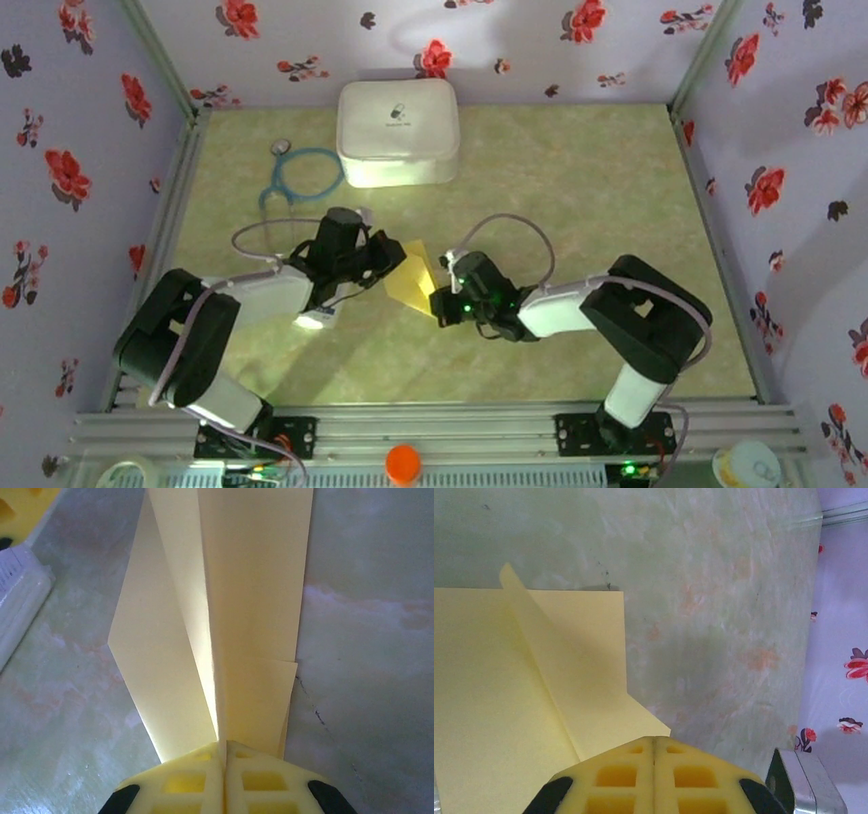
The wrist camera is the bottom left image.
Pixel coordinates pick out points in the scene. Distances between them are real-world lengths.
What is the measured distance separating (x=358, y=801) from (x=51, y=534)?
24.6cm

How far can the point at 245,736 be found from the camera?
0.095 m

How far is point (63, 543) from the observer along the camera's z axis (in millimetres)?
187

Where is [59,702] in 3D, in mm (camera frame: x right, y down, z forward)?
(-93, 29, 152)

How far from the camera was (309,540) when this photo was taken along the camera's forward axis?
0.327 feet

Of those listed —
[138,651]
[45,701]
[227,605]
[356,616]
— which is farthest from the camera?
[45,701]

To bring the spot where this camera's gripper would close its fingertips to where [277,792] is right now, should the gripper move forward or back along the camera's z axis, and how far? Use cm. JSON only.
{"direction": "back", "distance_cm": 3.3}

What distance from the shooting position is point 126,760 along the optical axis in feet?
0.393

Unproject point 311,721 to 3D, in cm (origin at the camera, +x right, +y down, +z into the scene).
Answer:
(3.0, 2.3, 8.7)

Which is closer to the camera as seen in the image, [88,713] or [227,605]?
[227,605]

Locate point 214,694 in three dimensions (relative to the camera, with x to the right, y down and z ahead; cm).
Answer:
(-0.2, 1.7, 10.5)

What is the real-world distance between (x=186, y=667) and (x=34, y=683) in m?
0.117

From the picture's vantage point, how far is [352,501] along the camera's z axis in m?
0.095

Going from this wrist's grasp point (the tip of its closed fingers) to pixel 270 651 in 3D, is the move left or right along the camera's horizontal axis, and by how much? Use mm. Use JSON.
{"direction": "right", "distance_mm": 17}

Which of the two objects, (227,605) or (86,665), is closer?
(227,605)

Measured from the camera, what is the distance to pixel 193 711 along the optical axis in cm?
10.9

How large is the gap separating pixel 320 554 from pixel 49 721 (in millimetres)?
166

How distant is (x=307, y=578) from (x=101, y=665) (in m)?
0.110

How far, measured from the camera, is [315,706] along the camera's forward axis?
8.7cm

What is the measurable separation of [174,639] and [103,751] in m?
0.065

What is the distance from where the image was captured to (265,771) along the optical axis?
2.78 inches

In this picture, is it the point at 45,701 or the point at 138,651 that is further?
the point at 45,701

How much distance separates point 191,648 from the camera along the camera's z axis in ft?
0.381

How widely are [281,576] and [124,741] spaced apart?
10.0cm

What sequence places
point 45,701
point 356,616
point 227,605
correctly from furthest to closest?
1. point 45,701
2. point 227,605
3. point 356,616

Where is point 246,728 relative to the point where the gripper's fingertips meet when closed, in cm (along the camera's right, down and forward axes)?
(0.8, -0.9, 0.3)

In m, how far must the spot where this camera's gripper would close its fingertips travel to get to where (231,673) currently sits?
0.030
